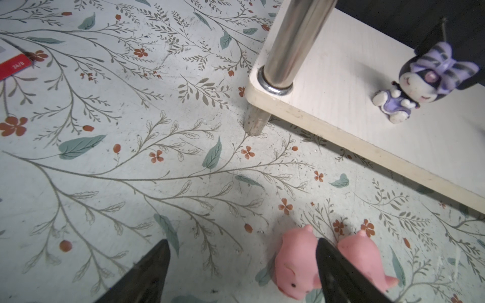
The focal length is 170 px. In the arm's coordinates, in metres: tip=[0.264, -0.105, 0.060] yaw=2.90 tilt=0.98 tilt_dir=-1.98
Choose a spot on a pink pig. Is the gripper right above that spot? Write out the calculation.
Pink pig: at (297, 276)
Where the gripper would land: (225, 250)
Gap right in the image ≈ 0.047 m
Gap up in the image ≈ -0.016 m
Image right, in the arm's axes = (cos(yaw), sin(yaw)) = (cos(2.90), sin(2.90)) = (-0.971, 0.239)
Image up, in the arm's axes = (-sin(yaw), cos(yaw)) = (-0.239, -0.971)
Move = gap right × image right + gap up × image up = 0.047 × (-0.971, 0.239) + (-0.016) × (-0.239, -0.971) = (-0.042, 0.027) m
New position = tip + move = (0.264, -0.105) + (-0.042, 0.027) = (0.222, -0.078) m
Distance to move = √((-0.042)² + 0.027²) = 0.050 m
Lined up (within 0.02 m)? 0.050 ≥ 0.02, so no
